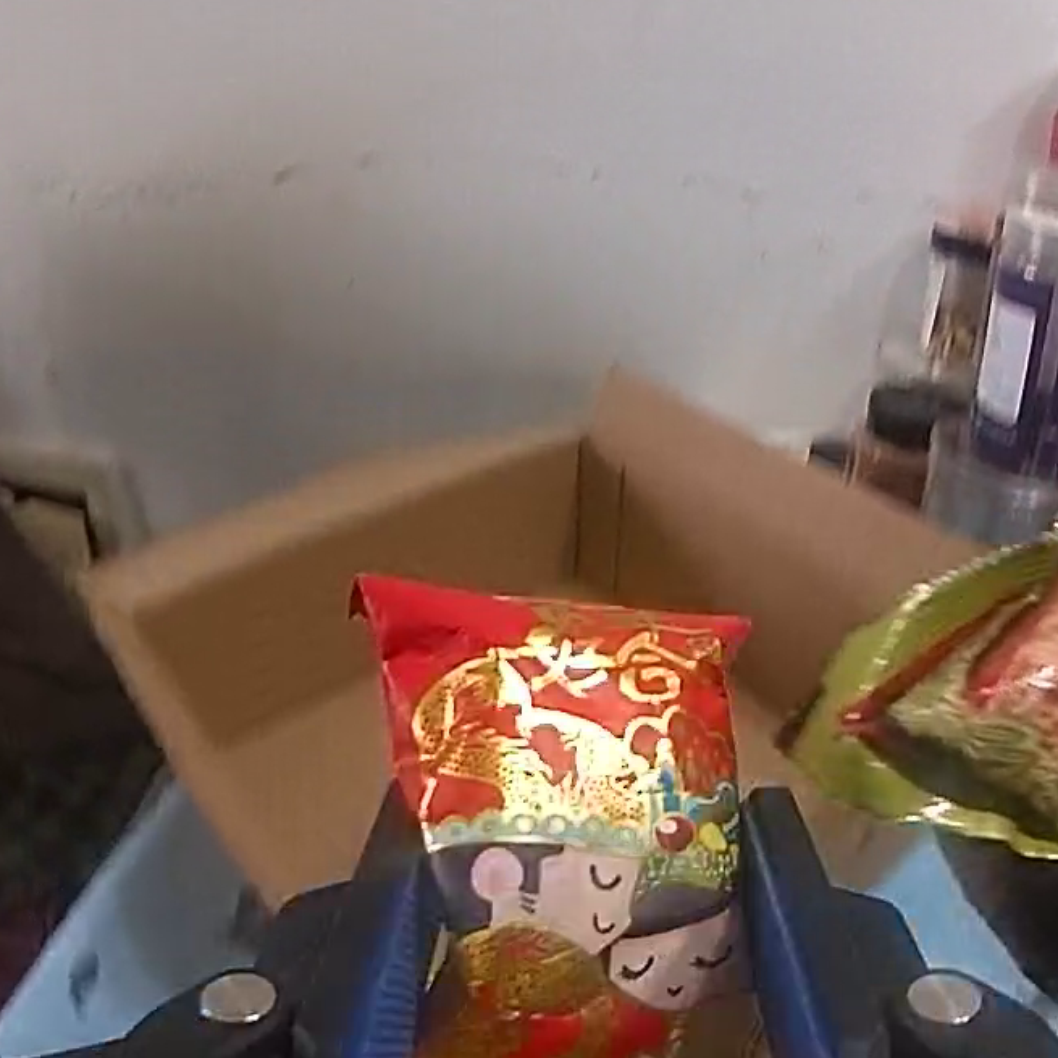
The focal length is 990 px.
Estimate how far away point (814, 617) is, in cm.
40.4
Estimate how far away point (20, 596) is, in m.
0.804
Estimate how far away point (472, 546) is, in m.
0.466
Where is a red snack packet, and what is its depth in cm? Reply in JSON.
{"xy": [561, 738], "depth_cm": 10.5}
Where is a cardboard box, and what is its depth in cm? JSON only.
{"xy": [238, 643], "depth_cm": 39.7}
